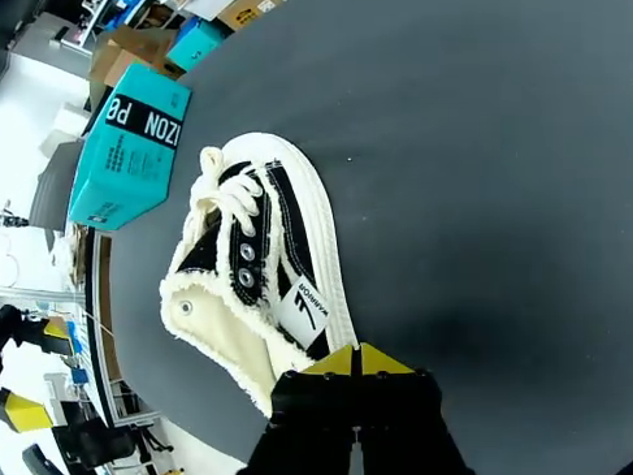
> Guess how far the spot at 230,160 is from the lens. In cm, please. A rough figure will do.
22 centimeters
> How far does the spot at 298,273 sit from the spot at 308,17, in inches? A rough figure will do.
14 inches
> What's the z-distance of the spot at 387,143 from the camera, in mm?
207 millimeters
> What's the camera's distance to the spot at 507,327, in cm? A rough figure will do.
14 centimeters
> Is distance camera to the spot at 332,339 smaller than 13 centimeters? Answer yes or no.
No
